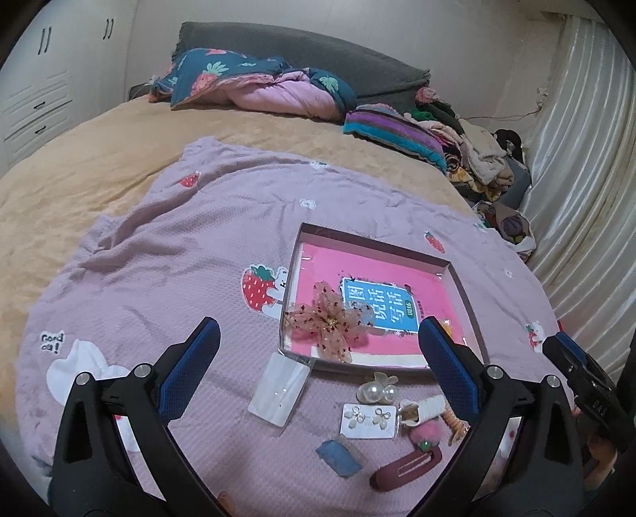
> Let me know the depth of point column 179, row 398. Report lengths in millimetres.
63 millimetres
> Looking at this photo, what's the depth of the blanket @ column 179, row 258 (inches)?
12.2 inches
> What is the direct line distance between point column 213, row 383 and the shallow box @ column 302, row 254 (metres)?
0.241 metres
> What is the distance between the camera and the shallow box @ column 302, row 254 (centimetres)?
39.3 centimetres
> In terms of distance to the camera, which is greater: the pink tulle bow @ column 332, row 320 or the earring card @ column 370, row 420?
The pink tulle bow
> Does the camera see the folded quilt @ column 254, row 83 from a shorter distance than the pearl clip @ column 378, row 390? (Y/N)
N
